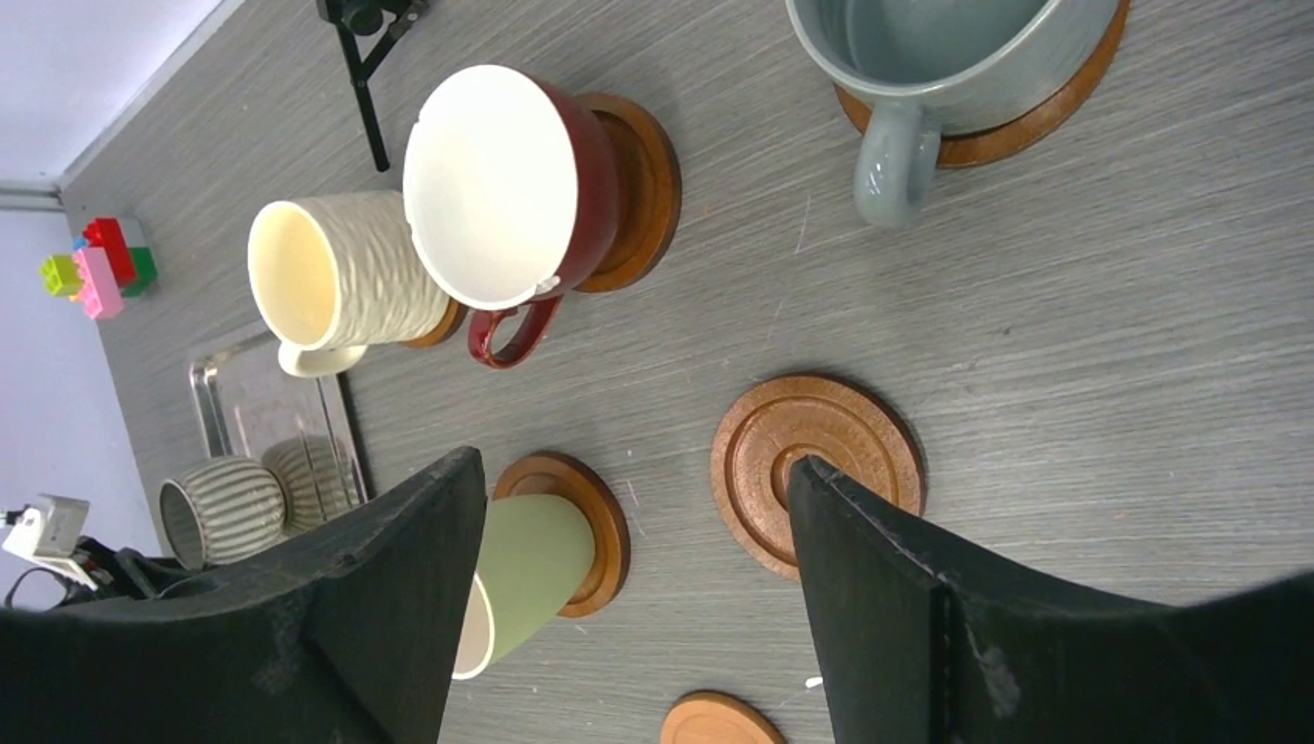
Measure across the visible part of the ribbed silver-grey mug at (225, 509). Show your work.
Actual span ≈ 10.5 cm
Endpoints: (166, 534), (279, 487)
Span in pixels = √((279 - 166)² + (534 - 487)²) = 122 px
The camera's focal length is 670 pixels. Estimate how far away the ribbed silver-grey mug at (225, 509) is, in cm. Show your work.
Distance = focal length × actual span / span in pixels = 670 × 10.5 / 122 = 57.7 cm
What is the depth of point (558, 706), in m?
0.477
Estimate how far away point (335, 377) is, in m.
0.543
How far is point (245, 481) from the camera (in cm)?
57.2
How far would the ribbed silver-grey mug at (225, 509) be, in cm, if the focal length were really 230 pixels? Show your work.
Distance = focal length × actual span / span in pixels = 230 × 10.5 / 122 = 19.8 cm
